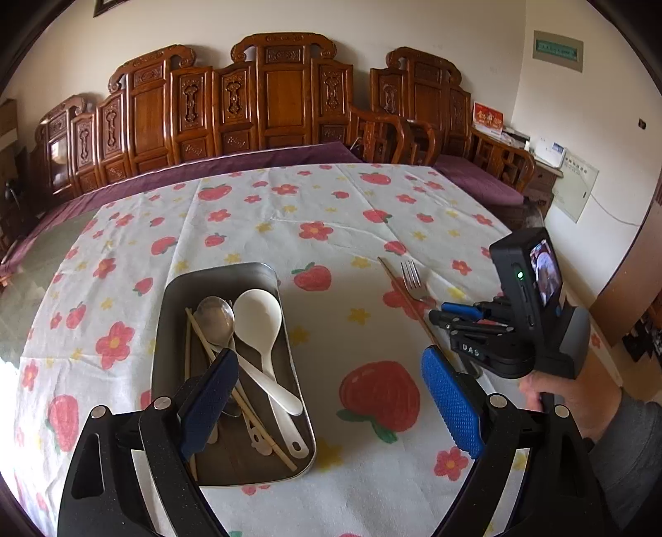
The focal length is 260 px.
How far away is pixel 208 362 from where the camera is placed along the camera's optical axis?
22.7 cm

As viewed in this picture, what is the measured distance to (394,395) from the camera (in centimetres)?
22.4

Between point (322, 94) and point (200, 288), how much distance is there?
1.225m

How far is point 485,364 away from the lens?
176 millimetres

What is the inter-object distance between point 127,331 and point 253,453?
0.220 meters

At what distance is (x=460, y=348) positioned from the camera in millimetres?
205

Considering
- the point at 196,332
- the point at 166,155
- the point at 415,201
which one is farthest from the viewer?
the point at 166,155

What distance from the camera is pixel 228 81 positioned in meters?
0.880

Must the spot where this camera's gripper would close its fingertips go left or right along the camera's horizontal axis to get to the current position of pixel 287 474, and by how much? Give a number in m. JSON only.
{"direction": "left", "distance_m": 0.036}

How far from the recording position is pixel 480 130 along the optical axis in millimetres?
1266

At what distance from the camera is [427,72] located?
1027 mm

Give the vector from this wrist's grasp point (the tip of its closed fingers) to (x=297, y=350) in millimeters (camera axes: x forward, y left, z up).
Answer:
(124, 34, -37)

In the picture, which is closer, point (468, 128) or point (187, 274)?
point (187, 274)

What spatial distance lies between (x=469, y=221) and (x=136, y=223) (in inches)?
28.23

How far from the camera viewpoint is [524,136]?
4.018 ft

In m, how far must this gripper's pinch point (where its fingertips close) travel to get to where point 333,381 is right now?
0.119

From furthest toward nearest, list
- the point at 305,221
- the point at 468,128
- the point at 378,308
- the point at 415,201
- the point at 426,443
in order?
the point at 468,128
the point at 415,201
the point at 305,221
the point at 378,308
the point at 426,443

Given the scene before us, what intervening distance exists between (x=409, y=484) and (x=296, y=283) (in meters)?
0.262

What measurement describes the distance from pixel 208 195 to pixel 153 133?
0.926 metres

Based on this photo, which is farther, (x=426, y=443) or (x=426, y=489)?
(x=426, y=443)

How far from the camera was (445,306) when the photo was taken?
11.40 inches

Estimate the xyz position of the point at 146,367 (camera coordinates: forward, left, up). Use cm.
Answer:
(21.5, 20.4, -9.6)

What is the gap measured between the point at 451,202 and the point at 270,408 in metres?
0.571

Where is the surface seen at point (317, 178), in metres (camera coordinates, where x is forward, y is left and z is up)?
(0.568, 0.030, 0.244)

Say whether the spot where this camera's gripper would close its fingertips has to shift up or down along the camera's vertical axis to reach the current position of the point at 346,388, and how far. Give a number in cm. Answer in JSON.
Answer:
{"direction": "down", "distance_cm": 6.8}

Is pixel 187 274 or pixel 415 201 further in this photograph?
pixel 415 201

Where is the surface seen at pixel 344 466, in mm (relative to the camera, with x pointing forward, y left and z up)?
(174, -12, -157)
